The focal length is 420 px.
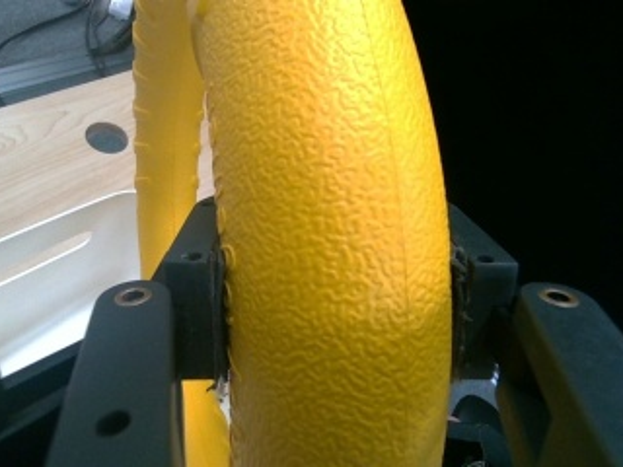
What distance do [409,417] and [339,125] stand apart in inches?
1.95

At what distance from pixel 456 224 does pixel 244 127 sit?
5.2cm

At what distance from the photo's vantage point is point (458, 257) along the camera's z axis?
0.281ft

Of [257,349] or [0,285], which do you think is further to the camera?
[0,285]

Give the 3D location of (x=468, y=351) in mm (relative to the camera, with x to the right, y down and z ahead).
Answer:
(31, 23, 84)

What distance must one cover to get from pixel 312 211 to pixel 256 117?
0.067ft

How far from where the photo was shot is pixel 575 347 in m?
0.064

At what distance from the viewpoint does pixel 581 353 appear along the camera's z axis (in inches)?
2.46

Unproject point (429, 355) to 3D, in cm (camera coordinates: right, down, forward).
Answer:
(1.9, 2.0, 7.1)

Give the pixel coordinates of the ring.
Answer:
(331,234)

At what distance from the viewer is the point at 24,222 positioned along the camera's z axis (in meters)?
0.410

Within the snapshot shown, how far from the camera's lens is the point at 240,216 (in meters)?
0.076

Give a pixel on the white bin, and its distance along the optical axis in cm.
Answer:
(10, 283), 30.3 cm

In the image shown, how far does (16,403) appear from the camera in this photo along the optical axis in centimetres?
6.2

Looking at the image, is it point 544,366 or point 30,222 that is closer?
point 544,366

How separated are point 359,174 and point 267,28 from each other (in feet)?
0.106

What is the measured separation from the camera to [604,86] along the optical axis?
0.899 metres

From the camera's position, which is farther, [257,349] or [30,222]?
[30,222]

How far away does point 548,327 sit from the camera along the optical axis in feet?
0.221
